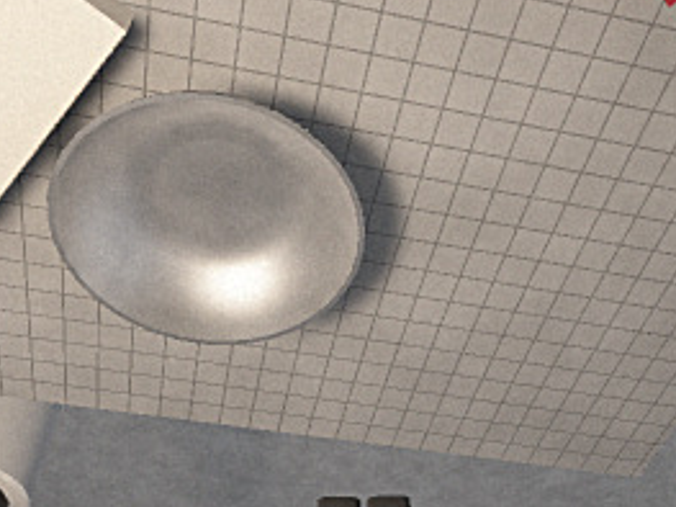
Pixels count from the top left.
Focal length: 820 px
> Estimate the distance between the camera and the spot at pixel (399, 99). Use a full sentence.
From where the picture was taken, the spot at pixel (399, 99) is about 39.9 cm away.
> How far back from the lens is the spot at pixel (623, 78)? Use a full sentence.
The camera sees the spot at pixel (623, 78) at a depth of 39.1 cm.
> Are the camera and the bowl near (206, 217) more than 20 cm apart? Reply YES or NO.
YES
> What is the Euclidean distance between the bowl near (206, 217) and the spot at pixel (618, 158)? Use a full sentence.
In the real scene, the bowl near (206, 217) and the spot at pixel (618, 158) are separated by 21.4 cm, point to point.
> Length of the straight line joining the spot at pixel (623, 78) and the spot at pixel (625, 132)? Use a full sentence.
The spot at pixel (623, 78) and the spot at pixel (625, 132) are 3.0 cm apart.
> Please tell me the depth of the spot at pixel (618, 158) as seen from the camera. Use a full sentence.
The photo places the spot at pixel (618, 158) at a depth of 41.8 cm.
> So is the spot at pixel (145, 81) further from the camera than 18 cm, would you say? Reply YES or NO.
YES
